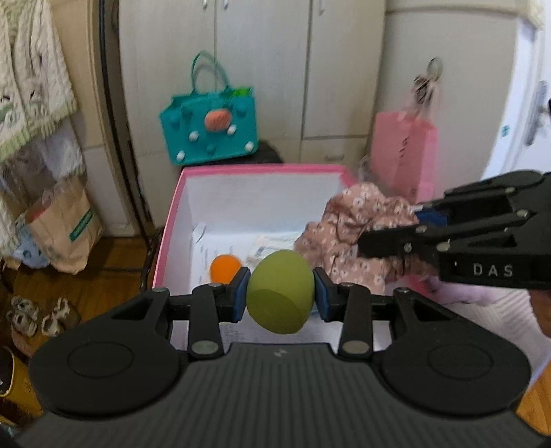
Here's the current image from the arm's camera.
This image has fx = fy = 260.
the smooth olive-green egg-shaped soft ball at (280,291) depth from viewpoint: 13 centimetres
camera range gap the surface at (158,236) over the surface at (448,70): 47 centimetres
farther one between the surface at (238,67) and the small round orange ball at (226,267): The surface at (238,67)
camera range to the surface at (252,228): 36 centimetres
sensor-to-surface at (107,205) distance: 110 centimetres
